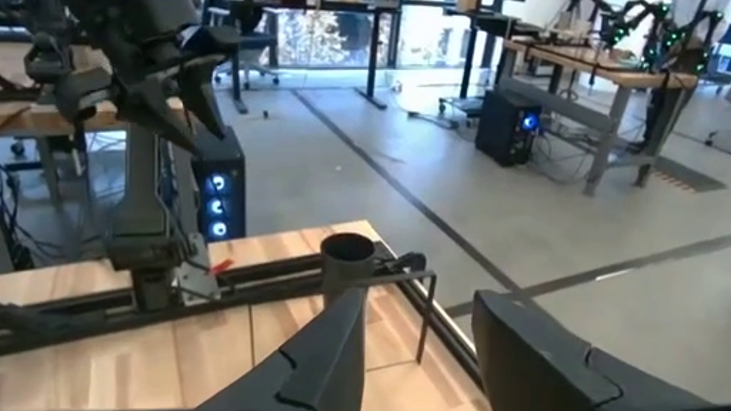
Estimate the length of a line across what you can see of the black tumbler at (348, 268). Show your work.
Actual span ≈ 7.2 cm
Opposite edges: (323, 270), (373, 267)
Apparent span = √((373 − 323)² + (270 − 267)²) = 50 px
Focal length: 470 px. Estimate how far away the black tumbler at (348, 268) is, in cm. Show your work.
Distance from the camera = focal length × actual span ÷ apparent span = 470 × 7.2 ÷ 50 = 67.7 cm
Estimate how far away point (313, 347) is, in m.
0.075
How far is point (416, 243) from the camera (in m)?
2.653
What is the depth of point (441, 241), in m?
2.698
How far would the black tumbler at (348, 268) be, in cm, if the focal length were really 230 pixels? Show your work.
Distance from the camera = focal length × actual span ÷ apparent span = 230 × 7.2 ÷ 50 = 33.1 cm
